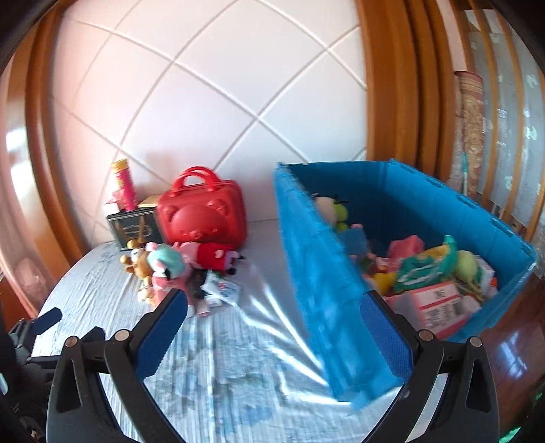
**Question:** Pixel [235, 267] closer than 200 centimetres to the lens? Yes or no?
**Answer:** Yes.

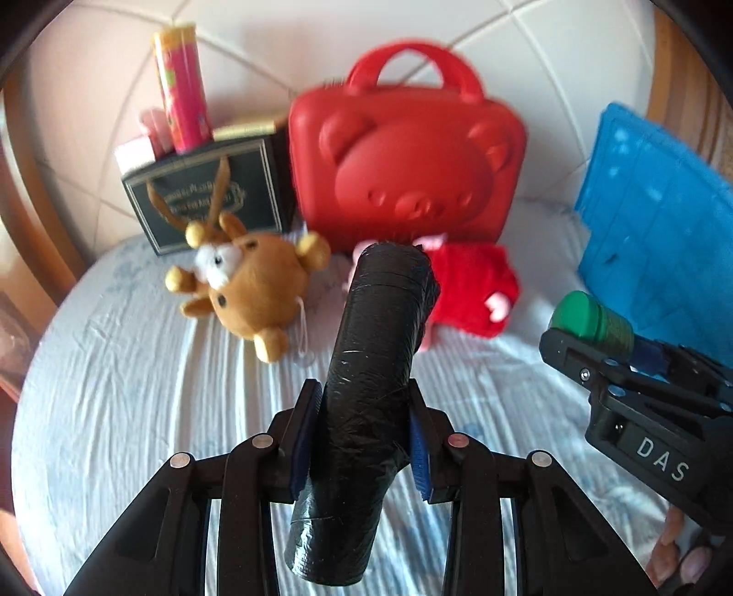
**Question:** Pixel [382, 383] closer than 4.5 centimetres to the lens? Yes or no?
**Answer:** No.

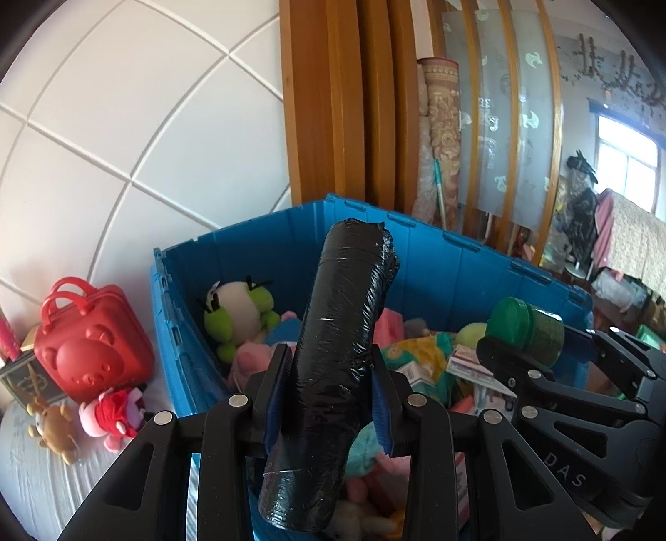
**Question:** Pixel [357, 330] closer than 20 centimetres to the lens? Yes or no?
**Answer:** Yes.

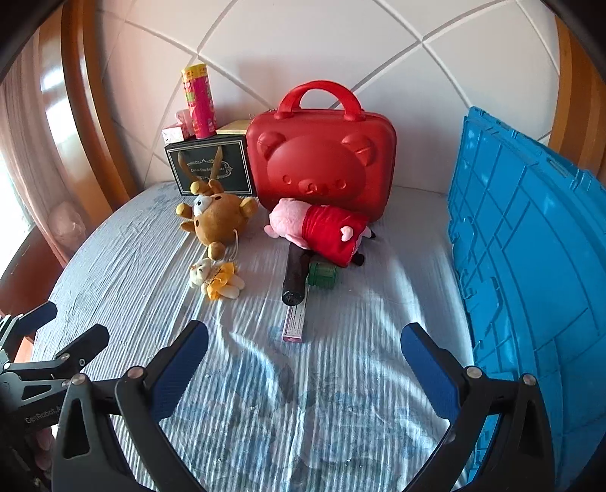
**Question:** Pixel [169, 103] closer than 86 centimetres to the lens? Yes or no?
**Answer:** Yes.

